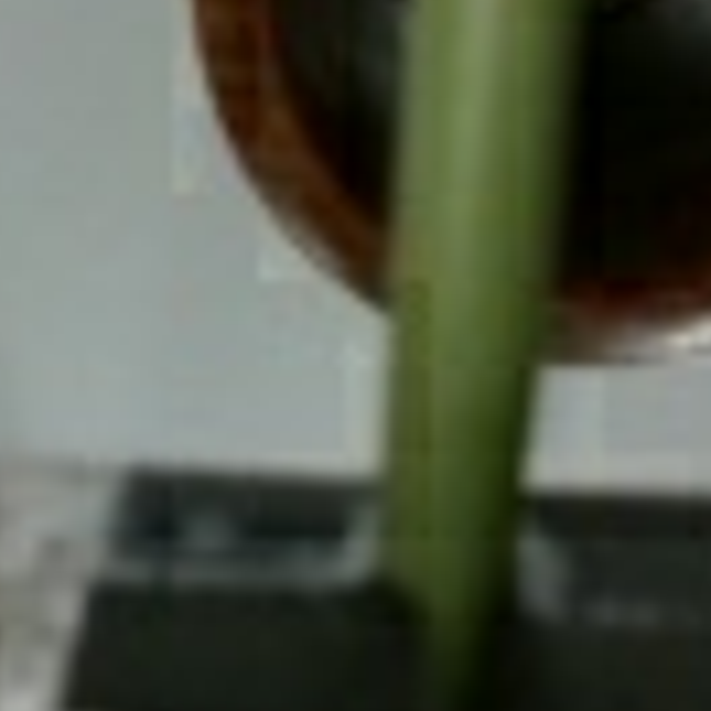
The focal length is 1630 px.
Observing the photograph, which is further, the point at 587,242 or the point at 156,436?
the point at 156,436

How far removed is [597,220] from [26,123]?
164mm

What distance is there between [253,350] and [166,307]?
21 millimetres

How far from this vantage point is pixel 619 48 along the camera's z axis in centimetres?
27.6

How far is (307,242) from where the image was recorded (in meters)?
0.183

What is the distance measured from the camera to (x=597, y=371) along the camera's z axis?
0.357 m

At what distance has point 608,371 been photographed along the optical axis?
357 mm

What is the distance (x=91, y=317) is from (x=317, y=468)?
0.201 feet

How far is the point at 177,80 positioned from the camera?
1.086ft

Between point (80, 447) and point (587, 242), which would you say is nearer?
point (587, 242)

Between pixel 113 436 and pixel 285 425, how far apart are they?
0.129 ft

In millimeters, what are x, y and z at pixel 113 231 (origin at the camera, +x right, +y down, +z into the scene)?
(-51, -26, 346)

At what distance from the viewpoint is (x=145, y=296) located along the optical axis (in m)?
0.352

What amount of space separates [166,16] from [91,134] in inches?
1.18

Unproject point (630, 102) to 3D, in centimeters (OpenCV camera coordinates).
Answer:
(4.3, -4.0, 25.7)

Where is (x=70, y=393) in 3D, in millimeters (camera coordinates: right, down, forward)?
(-64, 8, 363)

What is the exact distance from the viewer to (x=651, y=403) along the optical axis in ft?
1.181

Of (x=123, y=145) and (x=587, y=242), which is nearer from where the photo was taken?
(x=587, y=242)

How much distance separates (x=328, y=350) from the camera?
14.02 inches

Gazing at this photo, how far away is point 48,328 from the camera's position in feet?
1.170

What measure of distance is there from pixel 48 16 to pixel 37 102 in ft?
0.059
